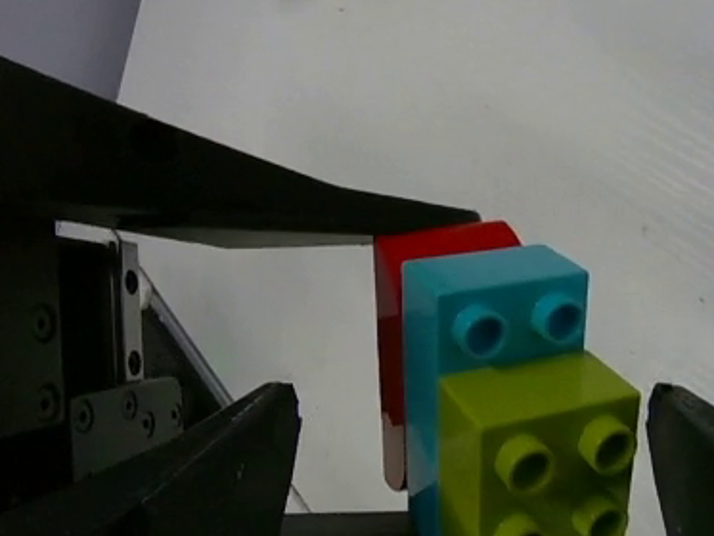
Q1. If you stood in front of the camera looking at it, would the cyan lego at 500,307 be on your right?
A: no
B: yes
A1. A

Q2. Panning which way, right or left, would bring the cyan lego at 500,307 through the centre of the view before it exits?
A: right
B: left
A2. A

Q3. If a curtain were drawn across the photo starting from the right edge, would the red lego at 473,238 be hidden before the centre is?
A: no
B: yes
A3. B

